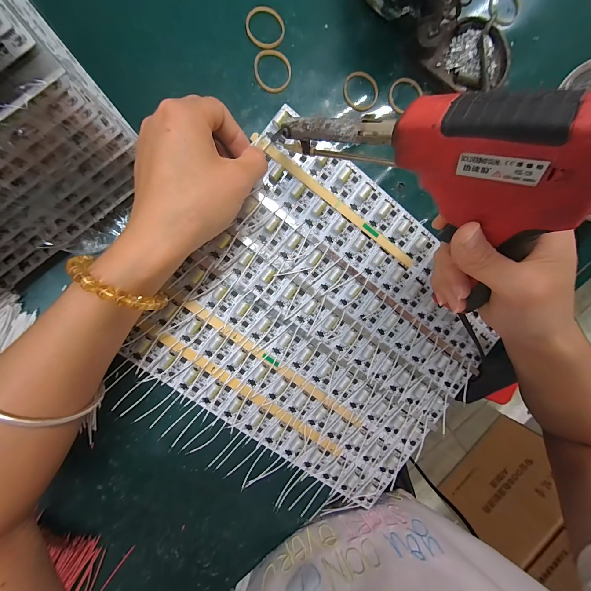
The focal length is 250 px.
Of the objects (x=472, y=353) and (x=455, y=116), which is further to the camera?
(x=472, y=353)

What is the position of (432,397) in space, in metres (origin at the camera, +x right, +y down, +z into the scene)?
(0.131, 0.098, 0.241)

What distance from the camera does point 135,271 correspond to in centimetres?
13.6

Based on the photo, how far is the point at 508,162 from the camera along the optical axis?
4.18 inches

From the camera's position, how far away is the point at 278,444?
230 millimetres

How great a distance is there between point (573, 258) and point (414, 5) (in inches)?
8.67

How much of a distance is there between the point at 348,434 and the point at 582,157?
0.780 ft

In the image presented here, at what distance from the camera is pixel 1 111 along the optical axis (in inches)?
4.37

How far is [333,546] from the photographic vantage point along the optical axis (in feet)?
0.71

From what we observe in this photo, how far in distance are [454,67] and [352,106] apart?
9.8 centimetres

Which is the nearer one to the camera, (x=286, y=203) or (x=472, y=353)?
(x=286, y=203)

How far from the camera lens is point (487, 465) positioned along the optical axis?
3.057 feet

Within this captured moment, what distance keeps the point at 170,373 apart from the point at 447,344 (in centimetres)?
25.3

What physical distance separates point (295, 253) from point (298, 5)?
0.650ft

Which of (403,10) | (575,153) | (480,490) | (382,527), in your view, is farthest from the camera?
(480,490)

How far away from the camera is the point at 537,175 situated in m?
0.10

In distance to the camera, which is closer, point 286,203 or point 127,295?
point 127,295

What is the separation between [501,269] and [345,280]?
0.358 ft

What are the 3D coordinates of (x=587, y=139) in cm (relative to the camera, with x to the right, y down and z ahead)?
(10.3, -5.5, 8.8)

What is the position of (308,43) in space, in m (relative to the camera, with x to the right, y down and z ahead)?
(0.011, -0.207, 0.206)

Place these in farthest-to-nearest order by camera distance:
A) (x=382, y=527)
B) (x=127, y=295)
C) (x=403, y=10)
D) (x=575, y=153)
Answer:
(x=382, y=527) > (x=403, y=10) > (x=127, y=295) > (x=575, y=153)

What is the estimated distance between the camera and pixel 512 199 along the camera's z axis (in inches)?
4.64

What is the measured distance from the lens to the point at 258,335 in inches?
8.57
